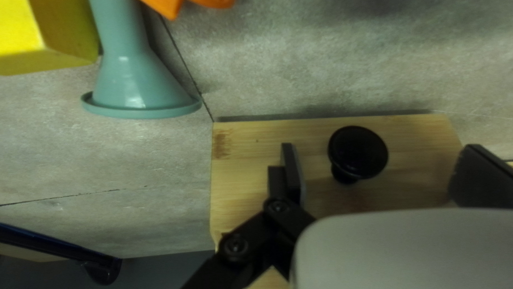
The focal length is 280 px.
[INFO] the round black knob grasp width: 3.2cm
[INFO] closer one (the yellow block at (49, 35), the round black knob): The yellow block
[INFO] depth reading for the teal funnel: 11.8cm
